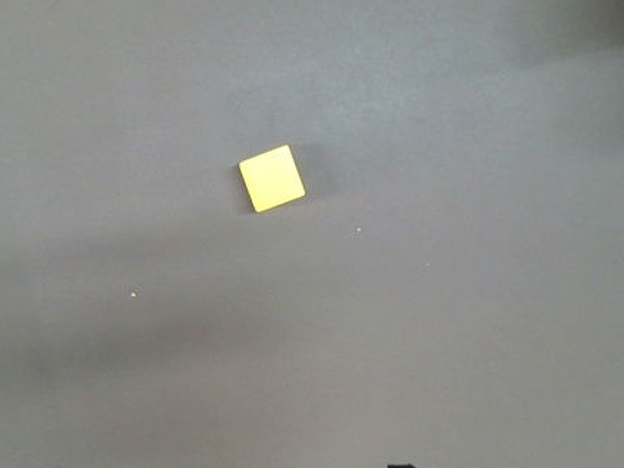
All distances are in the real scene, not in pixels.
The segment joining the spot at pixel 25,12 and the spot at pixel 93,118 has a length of 11.6 cm.
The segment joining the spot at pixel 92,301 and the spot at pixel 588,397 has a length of 55.1 cm.
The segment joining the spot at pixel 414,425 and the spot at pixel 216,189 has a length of 33.8 cm.
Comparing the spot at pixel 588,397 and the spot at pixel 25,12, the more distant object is the spot at pixel 588,397.
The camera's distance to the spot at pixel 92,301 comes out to 56.7 cm.
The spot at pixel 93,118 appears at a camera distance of 54.2 cm.
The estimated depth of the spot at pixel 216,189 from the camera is 56.2 cm.
